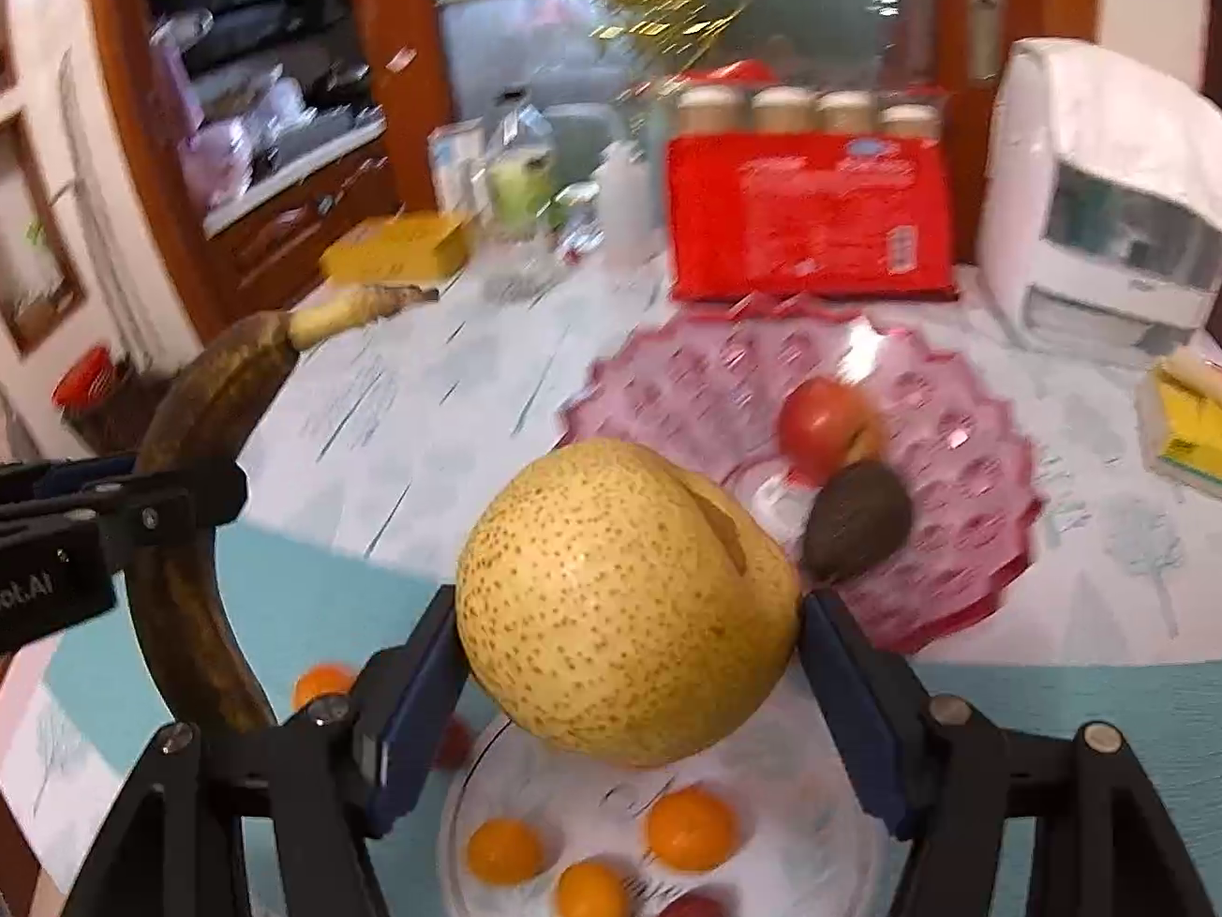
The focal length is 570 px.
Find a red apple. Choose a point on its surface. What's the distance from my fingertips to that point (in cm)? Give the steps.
Where the fingertips would meet: at (642, 599), depth ≈ 12.9 cm
Red apple: at (825, 428), depth ≈ 32.5 cm
Forward = object depth - fingertip depth = 32.5 - 12.9 = 19.6 cm
Right of the fingertips ≈ 10.9 cm
Down from the fingertips ≈ -4.4 cm
Distance = √(forward² + right² + down²) = √(19.6² + 10.9² + (-4.4)²) = 22.9 cm
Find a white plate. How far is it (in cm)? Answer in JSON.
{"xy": [804, 873], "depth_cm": 19.4}
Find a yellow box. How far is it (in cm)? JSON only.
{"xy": [403, 247], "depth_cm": 59.1}
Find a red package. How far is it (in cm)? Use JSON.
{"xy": [767, 213], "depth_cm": 46.3}
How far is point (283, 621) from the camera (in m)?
0.303
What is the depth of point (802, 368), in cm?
39.5
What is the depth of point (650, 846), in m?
0.195
